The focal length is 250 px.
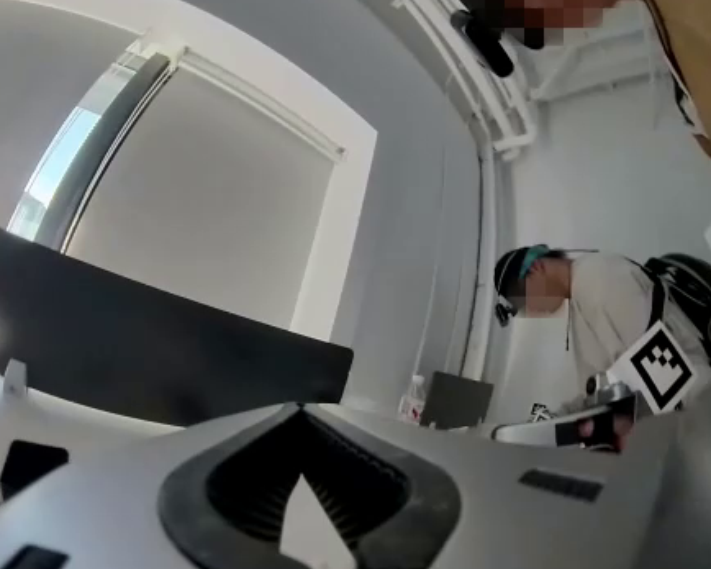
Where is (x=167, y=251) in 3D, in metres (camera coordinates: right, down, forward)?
(-0.484, -0.090, 0.524)

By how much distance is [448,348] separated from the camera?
4.152 ft

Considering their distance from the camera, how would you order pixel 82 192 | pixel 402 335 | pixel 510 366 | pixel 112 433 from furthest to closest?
pixel 510 366 > pixel 402 335 > pixel 82 192 > pixel 112 433

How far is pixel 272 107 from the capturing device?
28.91 inches

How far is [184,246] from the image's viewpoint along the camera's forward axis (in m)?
0.554

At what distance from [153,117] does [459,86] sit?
1.879 metres

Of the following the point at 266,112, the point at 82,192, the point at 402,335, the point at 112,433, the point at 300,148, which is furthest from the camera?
the point at 402,335

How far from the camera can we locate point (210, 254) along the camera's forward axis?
0.607 meters

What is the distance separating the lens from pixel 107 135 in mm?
389

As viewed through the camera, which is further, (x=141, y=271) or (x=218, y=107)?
(x=218, y=107)

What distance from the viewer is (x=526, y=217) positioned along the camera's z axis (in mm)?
1870

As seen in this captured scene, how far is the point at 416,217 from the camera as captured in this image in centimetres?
105.6

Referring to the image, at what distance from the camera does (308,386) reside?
0.525m

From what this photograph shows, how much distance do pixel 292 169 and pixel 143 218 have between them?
52.1 cm

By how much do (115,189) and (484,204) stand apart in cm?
201.6

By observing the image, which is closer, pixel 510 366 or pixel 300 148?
pixel 300 148

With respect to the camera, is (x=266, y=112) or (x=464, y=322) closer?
(x=266, y=112)

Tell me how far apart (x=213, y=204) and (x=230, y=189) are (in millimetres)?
73

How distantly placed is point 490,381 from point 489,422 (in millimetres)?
323

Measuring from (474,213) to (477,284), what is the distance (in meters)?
0.465

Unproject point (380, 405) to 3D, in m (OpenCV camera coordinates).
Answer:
(0.107, 0.452, 0.884)

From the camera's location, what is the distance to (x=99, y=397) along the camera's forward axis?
0.243 m

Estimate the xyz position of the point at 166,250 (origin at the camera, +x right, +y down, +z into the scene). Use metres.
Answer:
(-0.487, -0.095, 0.520)
